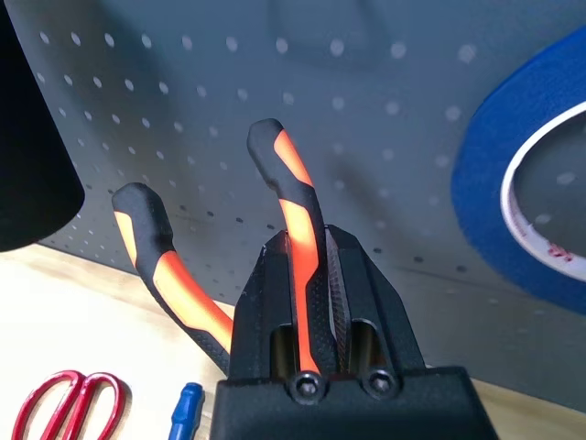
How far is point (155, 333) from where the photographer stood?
34.4 centimetres

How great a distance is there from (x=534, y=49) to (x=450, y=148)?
5.0 cm

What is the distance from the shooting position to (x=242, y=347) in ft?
0.264

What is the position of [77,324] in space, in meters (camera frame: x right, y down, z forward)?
(-0.211, 0.104, 0.356)

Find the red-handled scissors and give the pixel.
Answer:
(77,418)

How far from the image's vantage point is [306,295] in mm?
124

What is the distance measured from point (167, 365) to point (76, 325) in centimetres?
11.1

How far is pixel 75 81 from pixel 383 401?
267mm

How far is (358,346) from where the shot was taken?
88 mm

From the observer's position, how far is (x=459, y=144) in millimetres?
168

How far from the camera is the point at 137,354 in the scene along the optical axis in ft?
1.086

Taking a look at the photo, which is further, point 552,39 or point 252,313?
point 552,39

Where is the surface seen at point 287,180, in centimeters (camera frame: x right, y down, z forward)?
(0.0, -1.4, 12.3)

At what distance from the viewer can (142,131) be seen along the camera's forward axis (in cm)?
24.8

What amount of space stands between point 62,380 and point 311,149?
30.2 cm

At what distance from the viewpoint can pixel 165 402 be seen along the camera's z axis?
302mm

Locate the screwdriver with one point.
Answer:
(186, 409)

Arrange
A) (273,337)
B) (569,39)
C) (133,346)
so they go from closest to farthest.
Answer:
(273,337)
(569,39)
(133,346)
